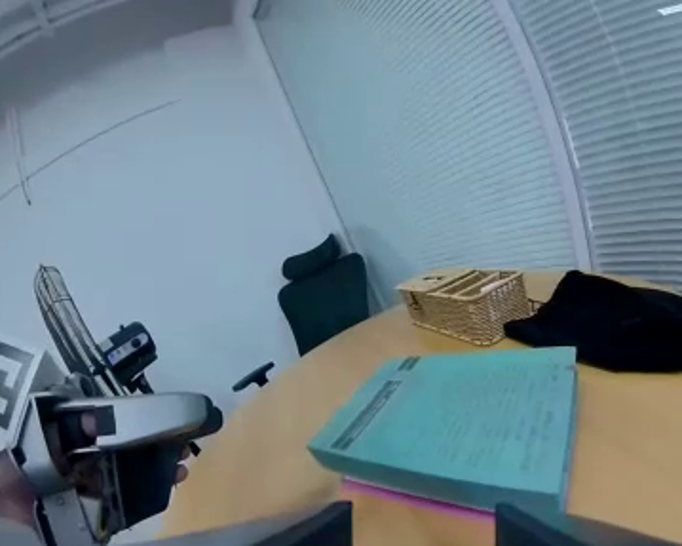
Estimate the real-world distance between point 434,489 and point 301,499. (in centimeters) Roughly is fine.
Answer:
20 centimeters.
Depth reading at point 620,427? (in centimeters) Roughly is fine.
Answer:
15 centimeters.
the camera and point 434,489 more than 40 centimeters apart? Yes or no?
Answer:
No.
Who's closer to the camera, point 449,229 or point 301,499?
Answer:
Point 301,499.
